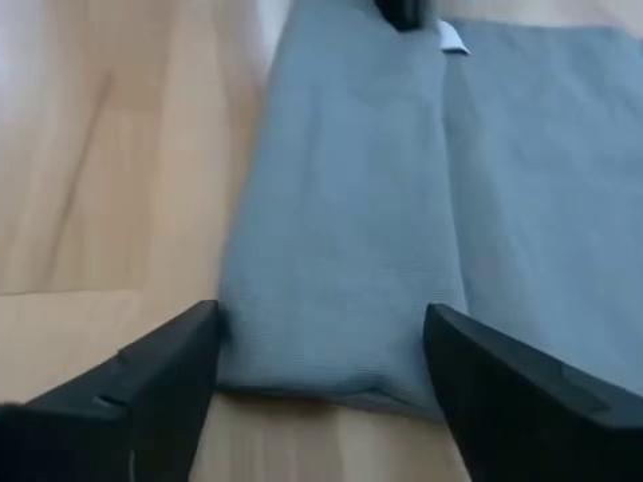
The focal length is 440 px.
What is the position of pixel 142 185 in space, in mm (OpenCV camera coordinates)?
(-60, -19, 141)

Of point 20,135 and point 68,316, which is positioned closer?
point 68,316

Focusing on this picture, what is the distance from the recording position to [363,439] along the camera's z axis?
3.97 inches

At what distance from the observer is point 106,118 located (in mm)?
159

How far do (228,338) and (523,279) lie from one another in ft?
0.29

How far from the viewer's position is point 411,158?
0.15m

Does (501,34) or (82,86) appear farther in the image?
(501,34)

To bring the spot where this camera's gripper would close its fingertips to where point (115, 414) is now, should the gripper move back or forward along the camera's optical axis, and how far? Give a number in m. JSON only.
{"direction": "back", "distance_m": 0.057}

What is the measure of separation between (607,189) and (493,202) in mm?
48

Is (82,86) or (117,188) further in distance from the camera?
(82,86)

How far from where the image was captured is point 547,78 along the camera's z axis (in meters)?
0.21

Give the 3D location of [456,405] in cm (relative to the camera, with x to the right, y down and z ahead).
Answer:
(2.8, 3.4, 9.3)

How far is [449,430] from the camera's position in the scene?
0.345 feet

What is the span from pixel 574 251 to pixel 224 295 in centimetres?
11.2

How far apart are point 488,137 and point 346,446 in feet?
0.43

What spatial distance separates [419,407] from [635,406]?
0.05m

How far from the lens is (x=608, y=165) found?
177mm

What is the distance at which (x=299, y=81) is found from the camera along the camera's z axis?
17.2 cm

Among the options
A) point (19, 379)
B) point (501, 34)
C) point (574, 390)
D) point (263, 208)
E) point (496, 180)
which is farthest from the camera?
point (501, 34)

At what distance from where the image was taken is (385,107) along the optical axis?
0.554ft

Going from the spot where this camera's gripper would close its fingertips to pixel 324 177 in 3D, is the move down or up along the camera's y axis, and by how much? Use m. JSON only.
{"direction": "up", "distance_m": 0.039}

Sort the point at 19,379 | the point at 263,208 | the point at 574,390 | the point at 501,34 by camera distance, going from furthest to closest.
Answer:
the point at 501,34 > the point at 263,208 > the point at 19,379 > the point at 574,390

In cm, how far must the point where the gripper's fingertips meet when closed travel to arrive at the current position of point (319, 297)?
0.6

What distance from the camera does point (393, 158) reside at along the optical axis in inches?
5.95

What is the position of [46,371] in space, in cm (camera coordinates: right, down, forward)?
(-6.6, 3.1, 9.8)

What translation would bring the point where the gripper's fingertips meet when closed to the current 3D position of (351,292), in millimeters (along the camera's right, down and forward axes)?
(7, -5, 6)

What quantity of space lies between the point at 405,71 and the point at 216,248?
0.11m
